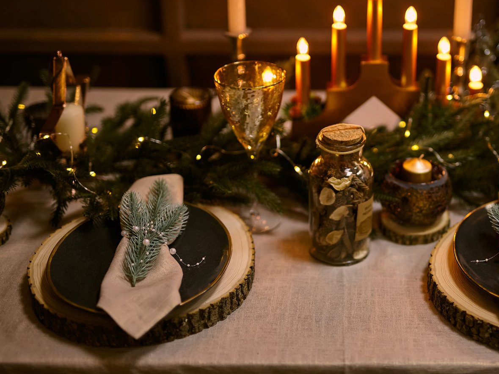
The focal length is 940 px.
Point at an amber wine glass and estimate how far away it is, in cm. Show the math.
Location: (252, 116)
Edges: (246, 60), (261, 232)
Size in pixels = sqrt((261 - 246)^2 + (232 - 60)^2) = 173 px
Actual size ≈ 23.6 cm
Distance = focal length * actual size / size in pixels = 940 * 23.6 / 173 = 128.2 cm
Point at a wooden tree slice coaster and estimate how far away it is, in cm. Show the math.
Location: (168, 325)
Edges: (36, 313), (253, 279)
Size in pixels = sqrt((253 - 36)^2 + (313 - 279)^2) = 220 px
Actual size ≈ 26.9 cm
Distance = focal length * actual size / size in pixels = 940 * 26.9 / 220 = 114.9 cm
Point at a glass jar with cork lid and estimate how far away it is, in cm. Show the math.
Location: (340, 196)
Edges: (340, 264), (341, 123)
Size in pixels = sqrt((341 - 340)^2 + (264 - 123)^2) = 141 px
Actual size ≈ 18.3 cm
Distance = focal length * actual size / size in pixels = 940 * 18.3 / 141 = 122.0 cm
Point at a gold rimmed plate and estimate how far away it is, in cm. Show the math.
Location: (102, 243)
Edges: (47, 269), (231, 246)
Size in pixels = sqrt((231 - 47)^2 + (269 - 246)^2) = 185 px
Actual size ≈ 23.7 cm
Distance = focal length * actual size / size in pixels = 940 * 23.7 / 185 = 120.4 cm
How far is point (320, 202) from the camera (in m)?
1.220
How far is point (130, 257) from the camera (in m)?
1.151
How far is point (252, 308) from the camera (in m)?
1.186
